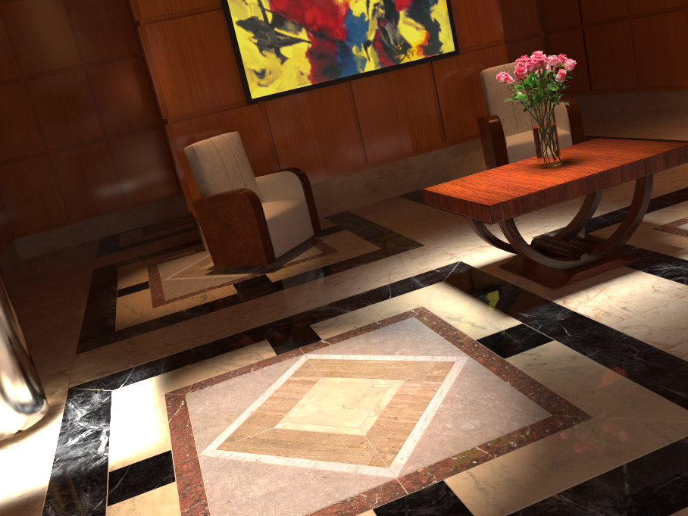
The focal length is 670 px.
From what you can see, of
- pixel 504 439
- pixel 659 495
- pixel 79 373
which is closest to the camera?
pixel 659 495

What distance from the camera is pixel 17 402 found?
122 inches

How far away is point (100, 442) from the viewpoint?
285 cm

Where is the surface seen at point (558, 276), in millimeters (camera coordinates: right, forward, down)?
(1084, 3415, 94)

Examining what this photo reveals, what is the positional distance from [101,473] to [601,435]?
182cm

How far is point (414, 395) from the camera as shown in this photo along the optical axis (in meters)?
2.64

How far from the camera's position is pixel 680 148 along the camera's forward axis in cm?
327

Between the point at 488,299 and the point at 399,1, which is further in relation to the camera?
the point at 399,1

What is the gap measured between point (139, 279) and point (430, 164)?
281cm

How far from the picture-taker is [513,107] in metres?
5.75

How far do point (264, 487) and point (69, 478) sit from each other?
2.83 ft

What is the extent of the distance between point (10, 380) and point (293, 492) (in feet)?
5.29

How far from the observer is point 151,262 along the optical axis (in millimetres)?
5843

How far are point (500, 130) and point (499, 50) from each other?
48.4 inches

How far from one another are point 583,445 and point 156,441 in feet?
5.36

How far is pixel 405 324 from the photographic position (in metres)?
3.32

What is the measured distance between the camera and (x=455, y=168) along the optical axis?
6353 mm

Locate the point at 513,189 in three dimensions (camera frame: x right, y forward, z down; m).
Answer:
(0.81, 3.22, -0.33)

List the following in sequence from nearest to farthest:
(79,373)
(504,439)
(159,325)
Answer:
(504,439) → (79,373) → (159,325)

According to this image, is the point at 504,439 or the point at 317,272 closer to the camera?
the point at 504,439

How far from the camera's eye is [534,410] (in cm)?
237

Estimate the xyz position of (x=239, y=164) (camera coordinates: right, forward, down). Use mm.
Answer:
(-809, 5168, -729)

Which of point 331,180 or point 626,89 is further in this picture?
point 626,89
